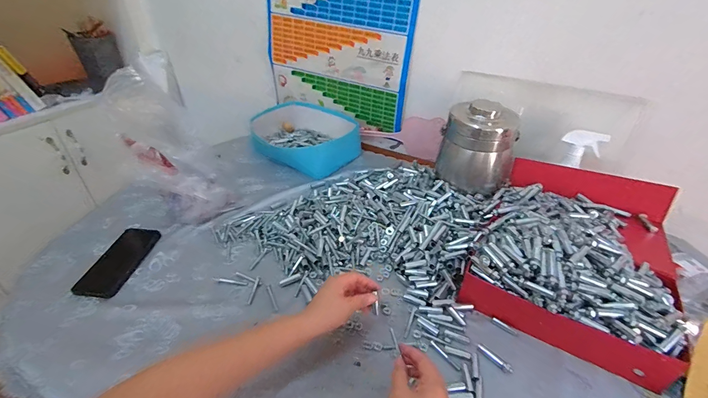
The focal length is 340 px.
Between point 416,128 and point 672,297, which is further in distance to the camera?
point 416,128

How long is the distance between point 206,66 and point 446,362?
124.7 cm

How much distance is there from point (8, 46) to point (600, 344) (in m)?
1.645

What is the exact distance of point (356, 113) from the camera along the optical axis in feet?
3.474

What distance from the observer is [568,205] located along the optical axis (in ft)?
2.353

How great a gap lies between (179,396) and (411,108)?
85.2 centimetres

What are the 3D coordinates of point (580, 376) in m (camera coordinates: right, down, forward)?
(0.333, 0.261, 0.501)

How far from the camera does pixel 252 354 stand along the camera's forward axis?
41.1 centimetres

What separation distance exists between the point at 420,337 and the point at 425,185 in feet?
1.242

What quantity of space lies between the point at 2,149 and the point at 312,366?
1.230 m

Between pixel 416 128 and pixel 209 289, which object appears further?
pixel 416 128

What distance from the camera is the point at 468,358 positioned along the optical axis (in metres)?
0.514

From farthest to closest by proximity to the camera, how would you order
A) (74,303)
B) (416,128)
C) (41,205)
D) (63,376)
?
1. (41,205)
2. (416,128)
3. (74,303)
4. (63,376)

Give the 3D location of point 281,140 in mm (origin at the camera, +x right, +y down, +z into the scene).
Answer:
(-216, -174, 1009)

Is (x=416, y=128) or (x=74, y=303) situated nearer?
(x=74, y=303)

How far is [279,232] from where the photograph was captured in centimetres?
71.5

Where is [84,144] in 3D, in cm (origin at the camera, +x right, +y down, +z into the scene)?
(-97.8, -19.8, 123.4)

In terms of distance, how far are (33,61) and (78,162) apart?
34.6 cm

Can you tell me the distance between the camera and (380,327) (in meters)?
0.561

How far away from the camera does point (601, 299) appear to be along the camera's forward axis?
0.497 m

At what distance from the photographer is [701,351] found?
500mm

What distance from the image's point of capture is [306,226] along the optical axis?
0.714 metres

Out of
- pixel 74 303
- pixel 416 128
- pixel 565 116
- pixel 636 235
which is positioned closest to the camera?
pixel 74 303
